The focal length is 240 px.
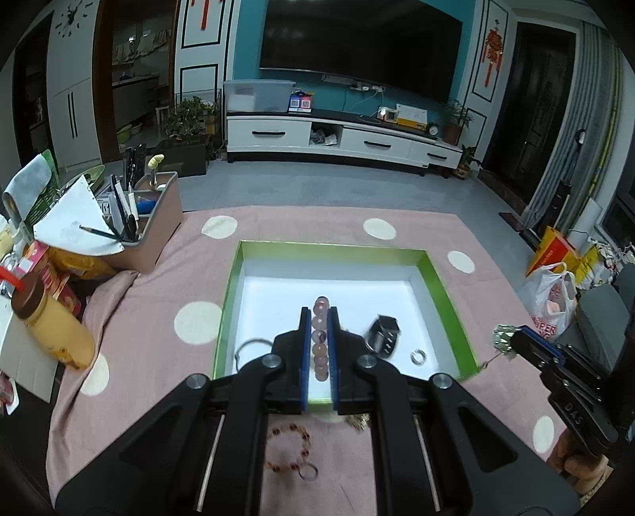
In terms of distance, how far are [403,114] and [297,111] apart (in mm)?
980

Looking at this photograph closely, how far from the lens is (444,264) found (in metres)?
0.45

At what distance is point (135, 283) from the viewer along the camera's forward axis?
312mm

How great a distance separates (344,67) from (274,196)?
1222 mm

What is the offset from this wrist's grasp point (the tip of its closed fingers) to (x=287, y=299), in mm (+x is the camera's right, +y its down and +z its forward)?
(-43, 33, 213)

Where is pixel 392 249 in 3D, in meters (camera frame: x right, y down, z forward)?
(0.110, -0.002, 0.346)

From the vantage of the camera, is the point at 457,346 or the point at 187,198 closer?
the point at 457,346

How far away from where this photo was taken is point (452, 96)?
174.1 cm

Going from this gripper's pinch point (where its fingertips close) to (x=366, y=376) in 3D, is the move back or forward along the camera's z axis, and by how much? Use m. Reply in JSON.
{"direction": "back", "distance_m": 0.062}

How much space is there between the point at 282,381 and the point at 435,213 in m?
0.64

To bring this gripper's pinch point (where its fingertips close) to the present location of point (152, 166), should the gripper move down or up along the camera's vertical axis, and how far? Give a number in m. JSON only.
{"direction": "up", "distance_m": 0.155}

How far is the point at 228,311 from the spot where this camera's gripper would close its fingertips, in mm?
155

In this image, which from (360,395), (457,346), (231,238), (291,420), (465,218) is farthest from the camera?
(465,218)

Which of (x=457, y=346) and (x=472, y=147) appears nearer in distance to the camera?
(x=457, y=346)

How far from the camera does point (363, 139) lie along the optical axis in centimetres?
171.3

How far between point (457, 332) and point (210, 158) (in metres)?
1.91

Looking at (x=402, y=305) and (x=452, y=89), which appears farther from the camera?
(x=452, y=89)

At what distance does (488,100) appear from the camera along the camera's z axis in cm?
174.6

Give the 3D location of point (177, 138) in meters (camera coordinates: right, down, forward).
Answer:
(-1.046, -0.848, 1.469)

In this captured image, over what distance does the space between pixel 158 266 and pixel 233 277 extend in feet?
0.59

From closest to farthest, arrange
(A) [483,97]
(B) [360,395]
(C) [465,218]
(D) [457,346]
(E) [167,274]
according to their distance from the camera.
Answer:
(B) [360,395] < (D) [457,346] < (E) [167,274] < (C) [465,218] < (A) [483,97]

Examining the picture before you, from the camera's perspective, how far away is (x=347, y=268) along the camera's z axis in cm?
36.4

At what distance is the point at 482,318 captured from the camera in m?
0.35

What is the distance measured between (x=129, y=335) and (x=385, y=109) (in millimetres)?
2213

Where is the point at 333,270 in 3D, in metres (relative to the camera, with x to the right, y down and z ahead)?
(0.025, 0.029, 0.364)

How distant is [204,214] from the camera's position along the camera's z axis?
0.47 metres

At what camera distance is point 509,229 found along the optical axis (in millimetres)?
1602
